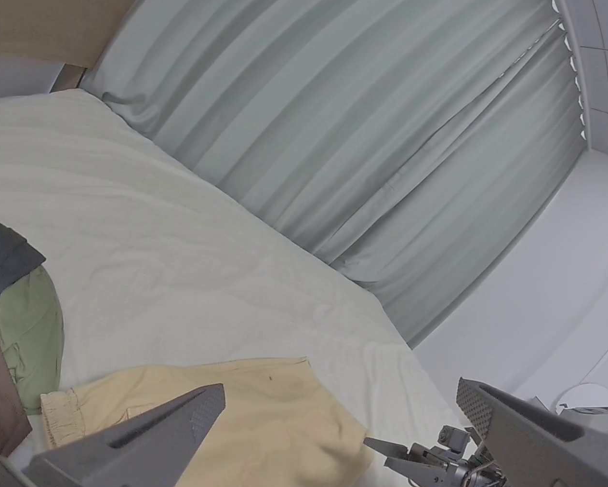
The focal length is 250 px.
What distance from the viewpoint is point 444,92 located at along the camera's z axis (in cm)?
107.8

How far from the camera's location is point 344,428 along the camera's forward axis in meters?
0.389

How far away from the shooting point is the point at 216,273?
1.888 ft

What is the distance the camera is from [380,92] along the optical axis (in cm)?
104.3

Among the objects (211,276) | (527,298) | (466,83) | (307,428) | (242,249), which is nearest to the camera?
(307,428)

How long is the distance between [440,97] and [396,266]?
1.047 metres

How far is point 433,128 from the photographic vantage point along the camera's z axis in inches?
46.55

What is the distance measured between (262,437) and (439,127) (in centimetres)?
149.7

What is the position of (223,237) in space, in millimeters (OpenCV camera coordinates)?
(-246, -20, 759)

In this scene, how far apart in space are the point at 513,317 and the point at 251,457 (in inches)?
87.01

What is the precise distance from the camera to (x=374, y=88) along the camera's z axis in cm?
103.2

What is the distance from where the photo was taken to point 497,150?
1286 mm

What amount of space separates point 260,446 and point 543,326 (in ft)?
7.423

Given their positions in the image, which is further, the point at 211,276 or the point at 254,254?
the point at 254,254

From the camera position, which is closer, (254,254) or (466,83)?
(254,254)

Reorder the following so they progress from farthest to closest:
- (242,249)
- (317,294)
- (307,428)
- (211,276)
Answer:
1. (317,294)
2. (242,249)
3. (211,276)
4. (307,428)

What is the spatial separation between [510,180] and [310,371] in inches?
74.51

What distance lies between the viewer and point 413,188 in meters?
1.315

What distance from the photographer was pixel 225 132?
3.271ft

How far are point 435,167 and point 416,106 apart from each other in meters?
0.354

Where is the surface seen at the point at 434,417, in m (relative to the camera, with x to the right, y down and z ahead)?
(0.458, 0.628, 0.699)

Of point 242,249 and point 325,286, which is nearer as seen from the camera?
point 242,249

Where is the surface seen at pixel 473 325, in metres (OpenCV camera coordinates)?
(1.420, 0.685, 1.744)
